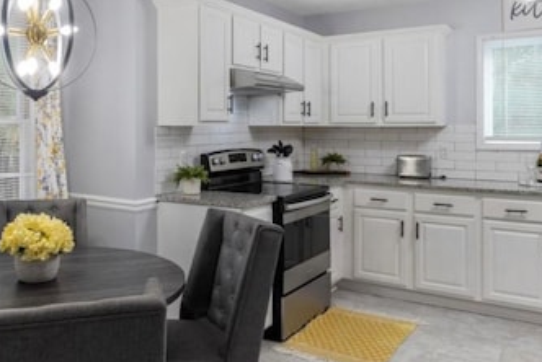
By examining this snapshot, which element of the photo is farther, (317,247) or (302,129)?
(302,129)

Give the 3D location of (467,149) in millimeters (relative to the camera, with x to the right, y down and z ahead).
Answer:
(1650, -290, 4849)

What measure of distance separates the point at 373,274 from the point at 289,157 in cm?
128

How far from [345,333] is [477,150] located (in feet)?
6.76

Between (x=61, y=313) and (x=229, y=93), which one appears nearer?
(x=61, y=313)

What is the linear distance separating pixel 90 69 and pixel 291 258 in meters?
1.85

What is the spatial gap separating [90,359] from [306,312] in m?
2.70

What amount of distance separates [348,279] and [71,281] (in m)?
3.04

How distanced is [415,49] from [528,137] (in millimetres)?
1153

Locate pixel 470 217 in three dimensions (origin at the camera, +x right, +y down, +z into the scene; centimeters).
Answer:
(145, 26, 426)

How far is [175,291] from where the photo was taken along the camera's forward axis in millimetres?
2008

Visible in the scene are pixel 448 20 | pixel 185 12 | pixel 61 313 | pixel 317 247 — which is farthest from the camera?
pixel 448 20

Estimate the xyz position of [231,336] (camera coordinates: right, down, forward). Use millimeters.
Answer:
(-173, 628, 2222)

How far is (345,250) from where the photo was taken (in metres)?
4.61

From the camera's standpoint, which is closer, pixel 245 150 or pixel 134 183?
pixel 134 183

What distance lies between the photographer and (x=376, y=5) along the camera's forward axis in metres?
4.99

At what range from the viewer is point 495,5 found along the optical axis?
4.63 meters

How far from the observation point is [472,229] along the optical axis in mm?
4263

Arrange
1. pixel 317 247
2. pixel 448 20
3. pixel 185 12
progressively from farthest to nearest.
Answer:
pixel 448 20 → pixel 317 247 → pixel 185 12

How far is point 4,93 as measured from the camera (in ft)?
10.4

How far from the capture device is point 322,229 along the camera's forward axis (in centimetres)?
405

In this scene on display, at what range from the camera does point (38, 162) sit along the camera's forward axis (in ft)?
10.8

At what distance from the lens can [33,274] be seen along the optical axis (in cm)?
200
